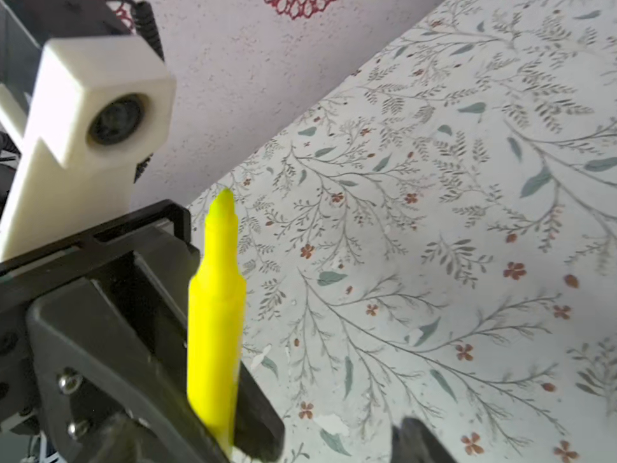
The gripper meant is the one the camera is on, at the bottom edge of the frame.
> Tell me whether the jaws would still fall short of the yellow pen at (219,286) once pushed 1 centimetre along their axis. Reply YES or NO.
YES
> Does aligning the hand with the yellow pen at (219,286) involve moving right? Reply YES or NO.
NO
